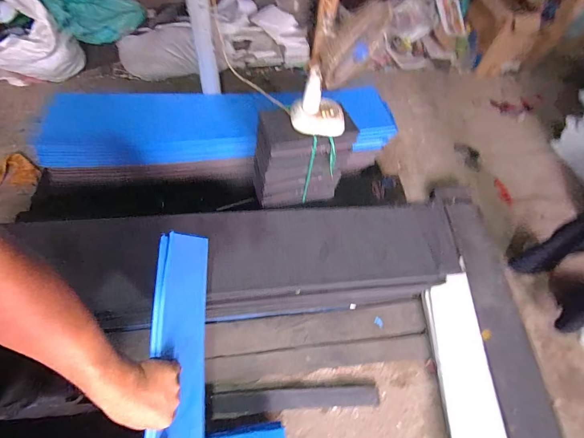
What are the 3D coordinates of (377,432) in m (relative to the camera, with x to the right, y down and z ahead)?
(0.291, 0.730, 1.031)

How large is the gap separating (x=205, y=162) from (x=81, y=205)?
20.57 inches

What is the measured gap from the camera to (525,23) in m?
1.794

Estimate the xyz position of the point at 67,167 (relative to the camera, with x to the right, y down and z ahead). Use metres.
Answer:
(-0.832, -0.192, 1.117)

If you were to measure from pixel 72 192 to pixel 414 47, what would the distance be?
7.136ft

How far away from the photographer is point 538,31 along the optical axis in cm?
179.4

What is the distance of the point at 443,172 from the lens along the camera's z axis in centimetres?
159.6

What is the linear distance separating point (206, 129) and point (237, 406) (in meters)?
1.016

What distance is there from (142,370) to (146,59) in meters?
1.835

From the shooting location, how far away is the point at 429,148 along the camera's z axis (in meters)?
1.676

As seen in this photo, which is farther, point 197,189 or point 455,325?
point 197,189

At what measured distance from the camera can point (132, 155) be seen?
1181mm

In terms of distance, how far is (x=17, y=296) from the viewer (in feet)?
1.091

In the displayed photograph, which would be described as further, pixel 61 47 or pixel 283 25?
pixel 283 25

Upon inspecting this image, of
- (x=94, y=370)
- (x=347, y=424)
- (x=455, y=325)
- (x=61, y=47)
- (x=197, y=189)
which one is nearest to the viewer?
(x=94, y=370)

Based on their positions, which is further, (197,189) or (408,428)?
(197,189)

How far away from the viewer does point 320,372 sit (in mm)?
1111

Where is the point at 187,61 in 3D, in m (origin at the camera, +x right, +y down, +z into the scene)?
(-0.608, -0.916, 1.754)

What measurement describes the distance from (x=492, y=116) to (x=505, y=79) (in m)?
0.467

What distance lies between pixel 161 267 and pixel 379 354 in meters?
0.946

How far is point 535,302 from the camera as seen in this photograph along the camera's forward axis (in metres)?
1.249

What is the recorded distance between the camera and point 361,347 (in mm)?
1144

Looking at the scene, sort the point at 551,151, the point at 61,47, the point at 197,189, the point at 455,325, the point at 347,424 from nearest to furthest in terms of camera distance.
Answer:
the point at 347,424
the point at 455,325
the point at 197,189
the point at 61,47
the point at 551,151
